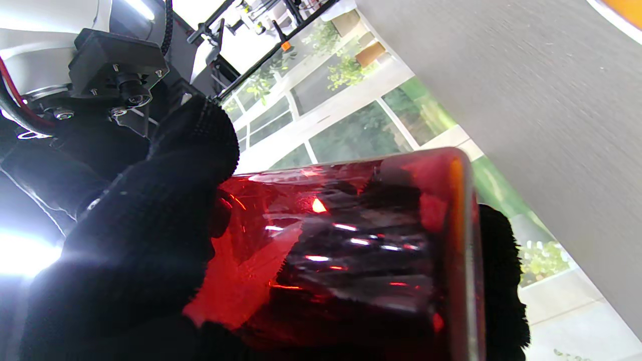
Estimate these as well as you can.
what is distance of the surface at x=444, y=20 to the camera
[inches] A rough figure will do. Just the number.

13

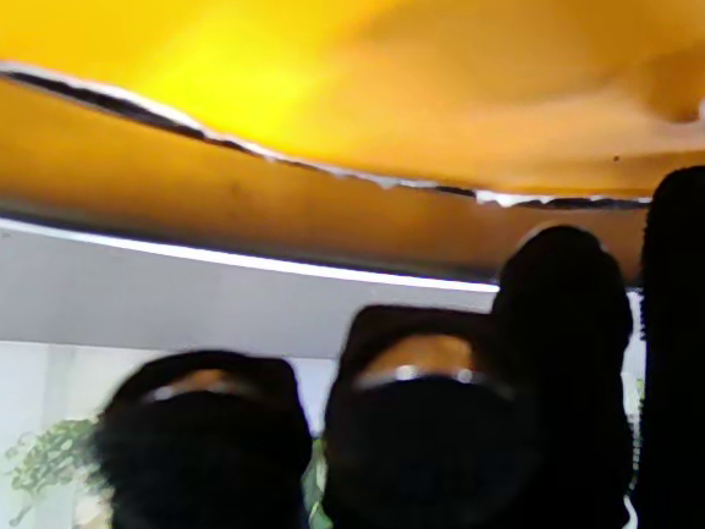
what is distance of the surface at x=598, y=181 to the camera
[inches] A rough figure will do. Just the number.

5

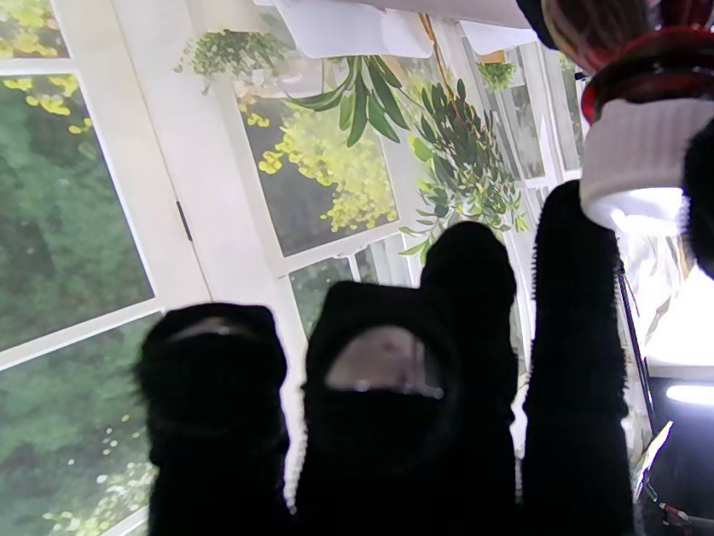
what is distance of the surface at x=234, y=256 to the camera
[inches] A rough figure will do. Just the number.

20

